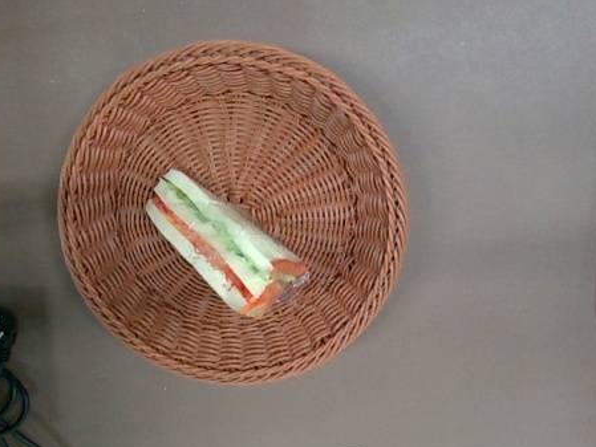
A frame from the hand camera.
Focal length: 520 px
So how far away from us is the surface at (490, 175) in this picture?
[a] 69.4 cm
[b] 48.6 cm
b

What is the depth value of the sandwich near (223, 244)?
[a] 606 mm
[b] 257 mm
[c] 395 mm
c

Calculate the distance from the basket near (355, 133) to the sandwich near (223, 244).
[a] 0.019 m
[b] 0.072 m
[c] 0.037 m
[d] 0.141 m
d

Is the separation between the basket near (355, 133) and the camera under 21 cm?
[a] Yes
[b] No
b

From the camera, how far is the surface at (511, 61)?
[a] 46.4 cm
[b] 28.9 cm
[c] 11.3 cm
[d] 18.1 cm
a

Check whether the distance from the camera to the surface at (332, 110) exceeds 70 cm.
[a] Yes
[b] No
b

